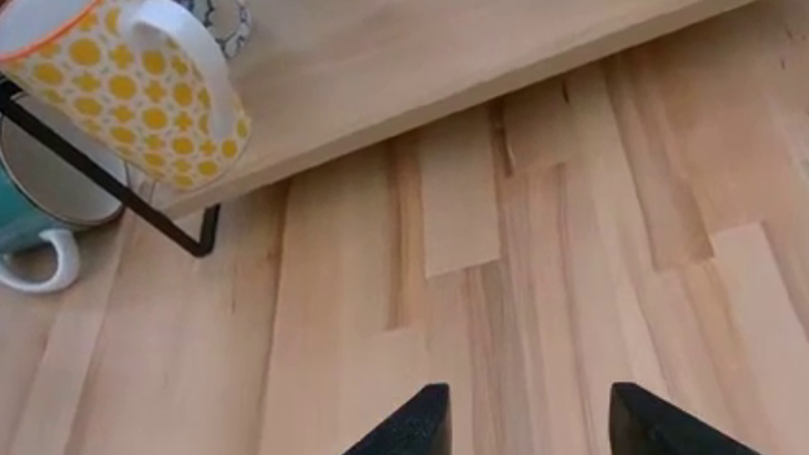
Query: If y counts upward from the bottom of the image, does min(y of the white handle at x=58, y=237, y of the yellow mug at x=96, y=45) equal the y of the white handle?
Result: yes
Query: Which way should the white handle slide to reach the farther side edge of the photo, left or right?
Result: right
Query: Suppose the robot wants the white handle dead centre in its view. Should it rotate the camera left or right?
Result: left
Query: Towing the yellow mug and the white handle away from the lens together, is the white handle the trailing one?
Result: no
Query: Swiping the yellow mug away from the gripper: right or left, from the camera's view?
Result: left
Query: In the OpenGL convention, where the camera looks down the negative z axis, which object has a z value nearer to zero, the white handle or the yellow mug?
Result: the yellow mug
